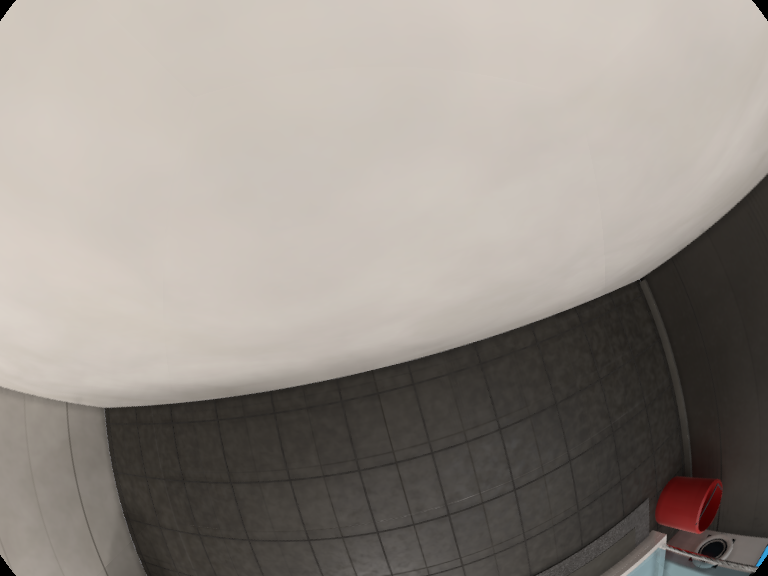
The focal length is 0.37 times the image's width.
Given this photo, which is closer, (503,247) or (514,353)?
(503,247)

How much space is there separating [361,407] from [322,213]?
1018 millimetres

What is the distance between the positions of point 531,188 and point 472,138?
102mm

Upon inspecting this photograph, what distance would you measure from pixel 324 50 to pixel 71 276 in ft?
0.93

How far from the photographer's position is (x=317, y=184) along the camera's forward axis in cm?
17.0

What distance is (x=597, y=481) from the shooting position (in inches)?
33.53

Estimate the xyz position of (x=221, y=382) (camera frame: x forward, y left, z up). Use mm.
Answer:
(714, 486, -282)

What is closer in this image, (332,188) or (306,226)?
(332,188)

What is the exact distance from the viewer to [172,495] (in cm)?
84.9

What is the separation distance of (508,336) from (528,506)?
801mm

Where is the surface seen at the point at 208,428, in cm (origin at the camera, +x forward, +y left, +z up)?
(100.8, 80.6, -64.5)

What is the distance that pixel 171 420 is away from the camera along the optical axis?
1.00 m

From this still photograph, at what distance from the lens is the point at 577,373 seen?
107.5cm

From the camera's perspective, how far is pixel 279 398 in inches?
42.31

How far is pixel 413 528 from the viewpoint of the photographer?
33.49 inches

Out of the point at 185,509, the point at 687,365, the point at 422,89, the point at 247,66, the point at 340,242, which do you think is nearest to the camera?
the point at 247,66

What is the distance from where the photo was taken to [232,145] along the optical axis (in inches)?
4.82

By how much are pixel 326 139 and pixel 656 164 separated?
385mm

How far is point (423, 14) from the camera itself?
3.20 inches

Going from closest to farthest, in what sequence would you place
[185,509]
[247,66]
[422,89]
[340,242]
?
[247,66] → [422,89] → [340,242] → [185,509]

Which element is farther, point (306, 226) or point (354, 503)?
point (354, 503)

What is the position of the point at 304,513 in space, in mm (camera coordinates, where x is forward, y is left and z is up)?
(877, 331, -938)

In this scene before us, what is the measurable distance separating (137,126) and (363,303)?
0.33m
